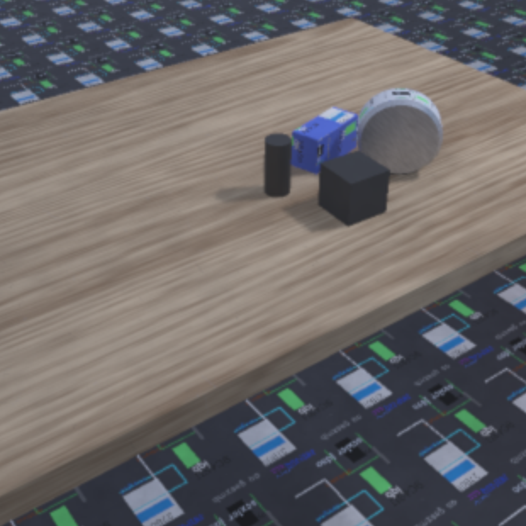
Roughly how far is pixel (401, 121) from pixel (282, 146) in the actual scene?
4.9 inches
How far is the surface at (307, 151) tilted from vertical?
0 degrees
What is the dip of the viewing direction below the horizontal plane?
36 degrees
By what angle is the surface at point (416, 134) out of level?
90 degrees
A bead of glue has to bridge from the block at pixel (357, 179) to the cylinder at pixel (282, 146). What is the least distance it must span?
1.3 inches
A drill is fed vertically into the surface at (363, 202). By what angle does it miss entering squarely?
90 degrees
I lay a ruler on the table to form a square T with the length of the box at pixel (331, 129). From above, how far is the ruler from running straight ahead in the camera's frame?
52 degrees
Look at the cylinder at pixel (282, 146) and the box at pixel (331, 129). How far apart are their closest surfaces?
1.5 inches
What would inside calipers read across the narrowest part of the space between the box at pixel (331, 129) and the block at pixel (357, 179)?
1.9 inches
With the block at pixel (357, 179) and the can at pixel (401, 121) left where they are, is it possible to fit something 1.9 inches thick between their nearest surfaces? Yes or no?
no
